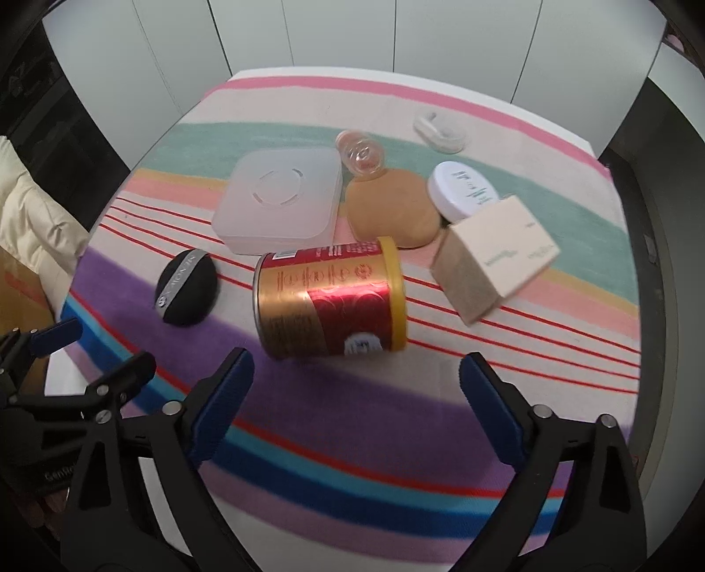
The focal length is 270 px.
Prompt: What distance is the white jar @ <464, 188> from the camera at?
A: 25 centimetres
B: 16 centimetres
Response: B: 16 centimetres

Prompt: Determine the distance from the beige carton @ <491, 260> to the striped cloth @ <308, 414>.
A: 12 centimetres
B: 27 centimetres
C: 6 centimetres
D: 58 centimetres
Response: A: 12 centimetres

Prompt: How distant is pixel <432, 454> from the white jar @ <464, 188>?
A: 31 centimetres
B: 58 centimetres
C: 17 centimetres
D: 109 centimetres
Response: C: 17 centimetres

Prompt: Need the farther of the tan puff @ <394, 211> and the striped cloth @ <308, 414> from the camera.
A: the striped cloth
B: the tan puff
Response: B: the tan puff

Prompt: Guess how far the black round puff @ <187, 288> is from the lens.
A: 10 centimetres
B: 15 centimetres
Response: B: 15 centimetres

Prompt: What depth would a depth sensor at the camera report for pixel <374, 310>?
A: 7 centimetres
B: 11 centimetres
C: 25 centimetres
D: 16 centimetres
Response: B: 11 centimetres

